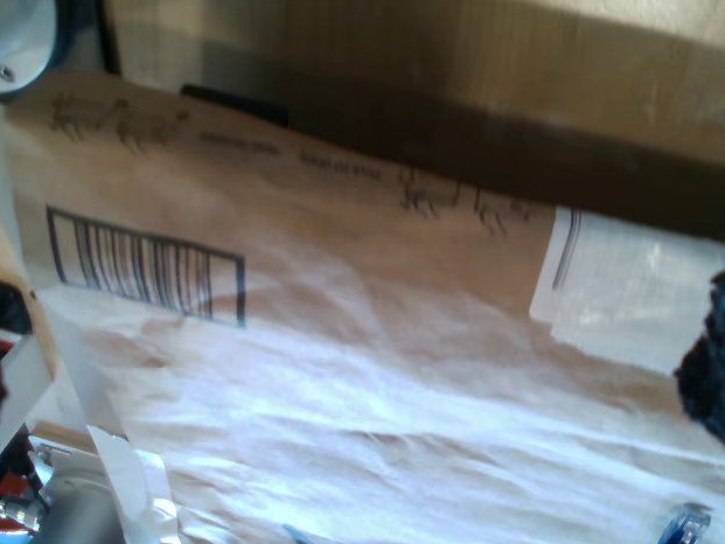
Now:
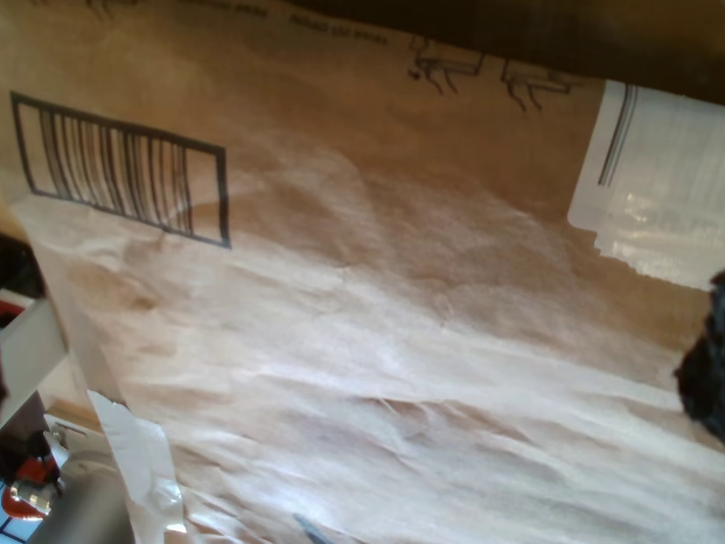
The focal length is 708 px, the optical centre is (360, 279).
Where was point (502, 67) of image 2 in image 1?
[475, 198]
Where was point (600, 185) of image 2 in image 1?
[554, 288]
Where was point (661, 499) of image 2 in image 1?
[605, 505]
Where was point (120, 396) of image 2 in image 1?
[122, 431]
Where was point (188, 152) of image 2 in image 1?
[211, 258]
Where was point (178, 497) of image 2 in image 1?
[173, 514]
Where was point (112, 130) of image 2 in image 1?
[143, 239]
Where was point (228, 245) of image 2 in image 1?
[243, 327]
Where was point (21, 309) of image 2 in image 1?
[11, 345]
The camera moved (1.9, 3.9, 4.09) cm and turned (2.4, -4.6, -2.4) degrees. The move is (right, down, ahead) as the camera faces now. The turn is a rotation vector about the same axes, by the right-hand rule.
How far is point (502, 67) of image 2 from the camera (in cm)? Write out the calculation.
Same point in image 1: (475, 198)
Lens distortion: small
Without the rotation = (475, 198) rotated by (-2.4, 4.6, 2.4) degrees = (536, 233)
Shift in y = 233 - 67 = 166 px
Pixels from centre = 233 - 279 = -46 px
Depth = (focal length * move down - pixels from centre * move ahead) / shift = (708 * 3.9 - (-46) * 4.09) / 166 = (2761.2 - (-188.14)) / 166 = 2949.34 / 166 = 17.8 cm
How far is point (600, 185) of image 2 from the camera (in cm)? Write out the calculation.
Same point in image 1: (554, 288)
Lens distortion: small
Without the rotation = (554, 288) rotated by (-2.4, 4.6, 2.4) degrees = (616, 328)
Shift in y = 328 - 185 = 143 px
Pixels from centre = 328 - 279 = 49 px
Depth = (focal length * move down - pixels from centre * move ahead) / shift = (708 * 3.9 - 49 * 4.09) / 143 = (2761.2 - 200.41) / 143 = 2560.79 / 143 = 17.9 cm
